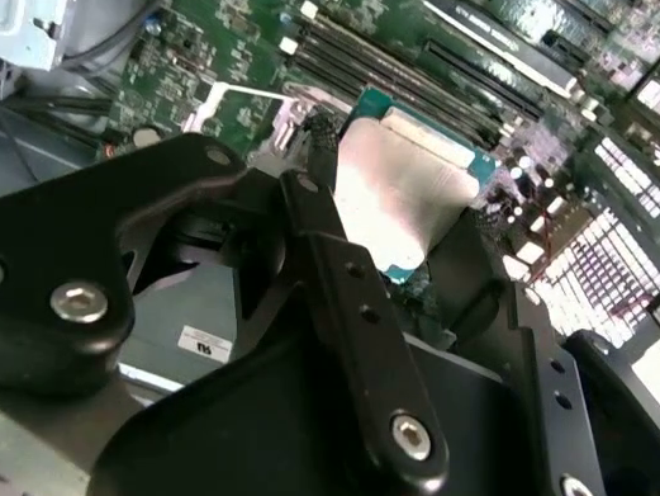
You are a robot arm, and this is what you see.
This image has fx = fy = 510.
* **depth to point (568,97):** 0.243 meters
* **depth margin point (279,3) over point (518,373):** 0.198 meters
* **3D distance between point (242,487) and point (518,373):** 0.054 meters
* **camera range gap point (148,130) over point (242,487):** 0.277 meters
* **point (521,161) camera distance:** 0.331 meters
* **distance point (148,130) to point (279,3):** 0.120 meters
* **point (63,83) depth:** 0.340 meters
